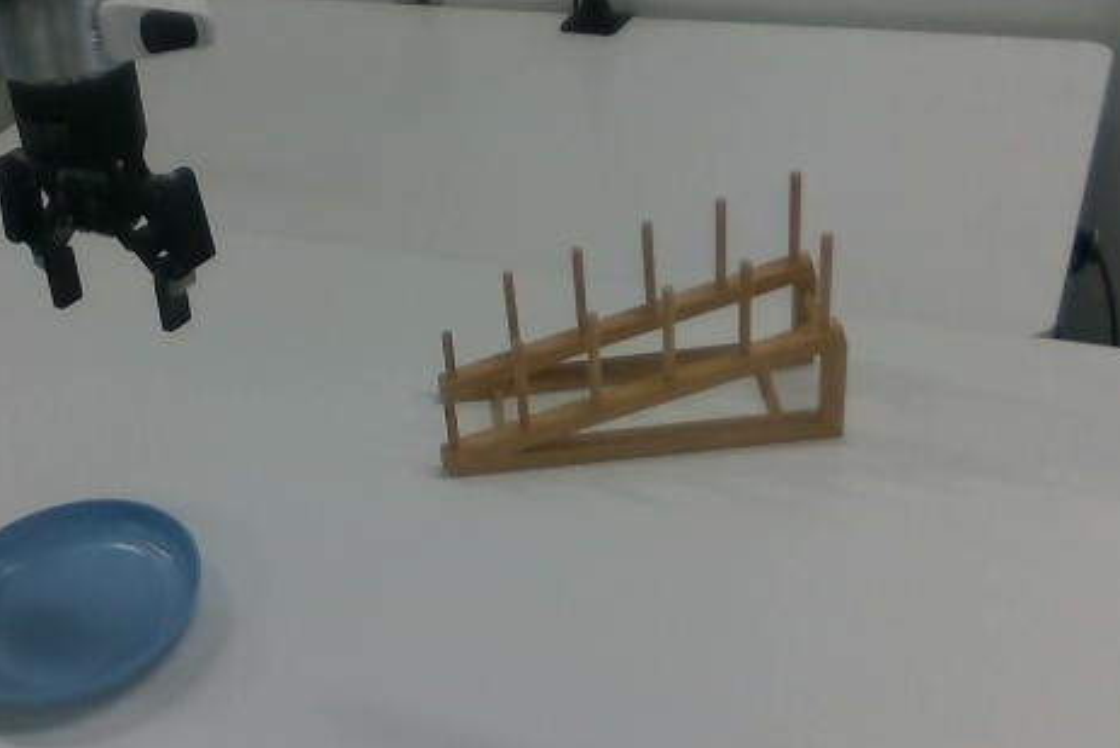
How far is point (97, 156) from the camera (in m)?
0.855
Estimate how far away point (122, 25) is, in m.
0.826
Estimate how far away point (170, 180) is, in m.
0.858
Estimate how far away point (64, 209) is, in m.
0.899
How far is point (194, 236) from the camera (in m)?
0.885
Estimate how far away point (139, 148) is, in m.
0.874
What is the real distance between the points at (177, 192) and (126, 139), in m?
0.044
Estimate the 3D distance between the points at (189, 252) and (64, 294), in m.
0.122
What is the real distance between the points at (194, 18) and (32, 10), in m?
0.091
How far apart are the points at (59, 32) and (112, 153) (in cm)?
8.0
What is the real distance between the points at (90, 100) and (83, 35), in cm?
4.0
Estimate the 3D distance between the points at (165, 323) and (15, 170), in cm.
13.6
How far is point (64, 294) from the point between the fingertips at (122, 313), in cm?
4.5
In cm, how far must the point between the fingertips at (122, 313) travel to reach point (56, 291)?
4.7
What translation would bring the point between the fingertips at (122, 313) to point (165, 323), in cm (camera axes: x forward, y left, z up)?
-3.5, -3.3, -0.6
